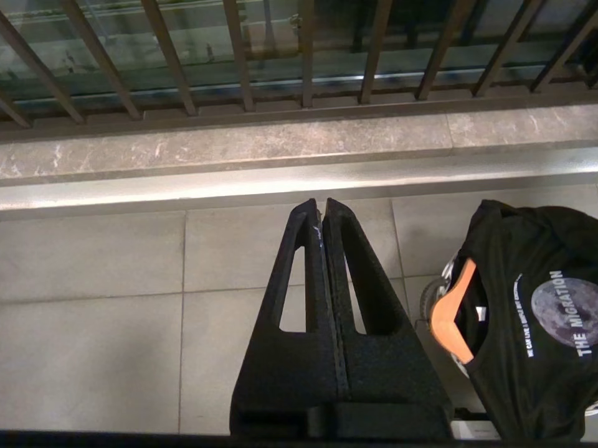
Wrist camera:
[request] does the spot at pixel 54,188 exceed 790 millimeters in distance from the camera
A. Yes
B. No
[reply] A.
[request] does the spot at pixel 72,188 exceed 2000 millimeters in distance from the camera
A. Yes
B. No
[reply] B.
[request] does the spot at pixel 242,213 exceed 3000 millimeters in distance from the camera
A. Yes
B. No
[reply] B.
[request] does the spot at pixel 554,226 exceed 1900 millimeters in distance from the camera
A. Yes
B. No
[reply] B.
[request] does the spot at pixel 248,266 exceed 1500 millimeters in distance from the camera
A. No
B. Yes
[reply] A.
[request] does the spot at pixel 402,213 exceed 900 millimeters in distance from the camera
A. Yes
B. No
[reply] A.
